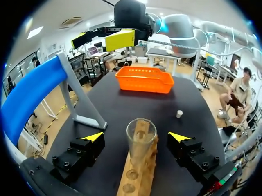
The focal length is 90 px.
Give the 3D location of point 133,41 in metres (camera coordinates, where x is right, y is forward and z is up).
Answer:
(-0.002, 0.097, 0.081)

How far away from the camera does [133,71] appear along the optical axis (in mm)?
515

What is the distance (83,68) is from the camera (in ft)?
4.285

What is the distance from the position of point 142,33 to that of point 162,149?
293mm

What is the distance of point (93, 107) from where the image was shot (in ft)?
0.785

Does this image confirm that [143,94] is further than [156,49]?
No

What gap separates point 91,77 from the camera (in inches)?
81.19

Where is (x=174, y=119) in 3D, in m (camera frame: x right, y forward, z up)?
(0.153, 0.313, -0.067)

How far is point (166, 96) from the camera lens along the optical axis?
42.1 cm

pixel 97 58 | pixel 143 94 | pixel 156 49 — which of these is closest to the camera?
pixel 143 94

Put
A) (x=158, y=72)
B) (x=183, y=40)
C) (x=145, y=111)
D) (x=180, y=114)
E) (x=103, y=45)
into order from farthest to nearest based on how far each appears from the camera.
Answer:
(x=103, y=45) → (x=158, y=72) → (x=145, y=111) → (x=180, y=114) → (x=183, y=40)

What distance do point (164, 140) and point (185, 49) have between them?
1.043 feet

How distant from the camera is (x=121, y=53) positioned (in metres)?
2.107

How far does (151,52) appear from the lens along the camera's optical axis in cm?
147.2

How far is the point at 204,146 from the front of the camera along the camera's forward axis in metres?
0.207

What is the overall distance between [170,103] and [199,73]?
12.548 ft

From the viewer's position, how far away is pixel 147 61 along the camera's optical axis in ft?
11.525

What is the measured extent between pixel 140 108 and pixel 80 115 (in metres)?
0.274

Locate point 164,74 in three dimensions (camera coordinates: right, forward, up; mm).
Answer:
(175, 489, 171)

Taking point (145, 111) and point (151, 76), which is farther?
point (151, 76)

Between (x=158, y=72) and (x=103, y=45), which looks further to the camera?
(x=103, y=45)

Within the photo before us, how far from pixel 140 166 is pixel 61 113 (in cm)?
197.0

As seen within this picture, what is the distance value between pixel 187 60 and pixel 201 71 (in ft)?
3.901
